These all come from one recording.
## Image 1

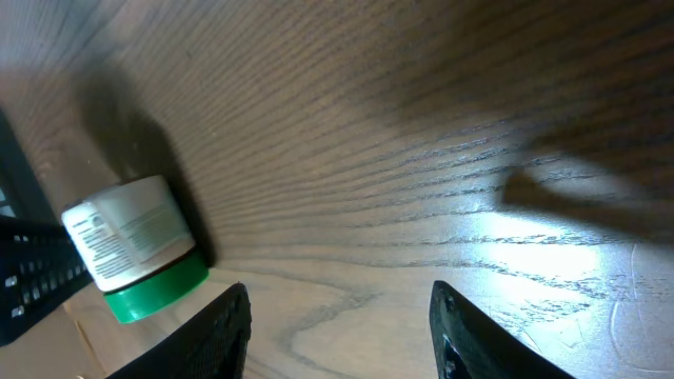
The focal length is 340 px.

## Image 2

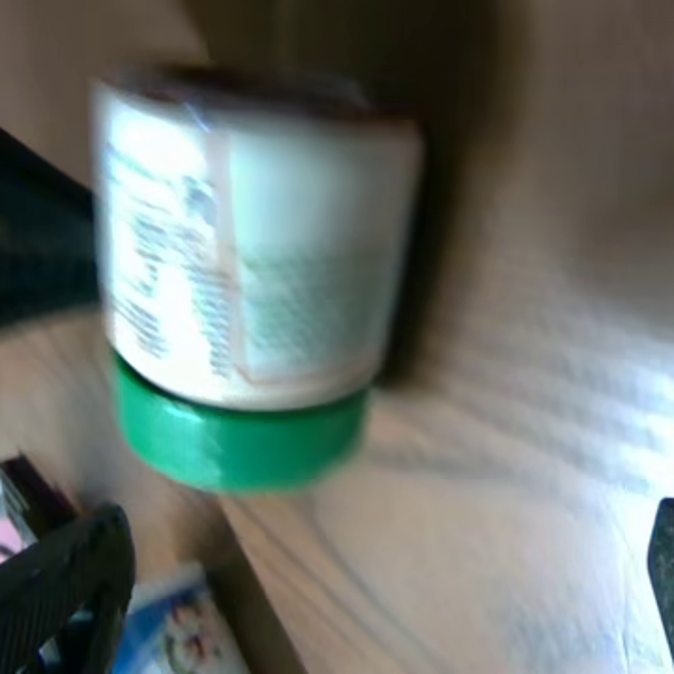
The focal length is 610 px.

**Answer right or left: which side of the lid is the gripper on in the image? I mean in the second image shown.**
Right.

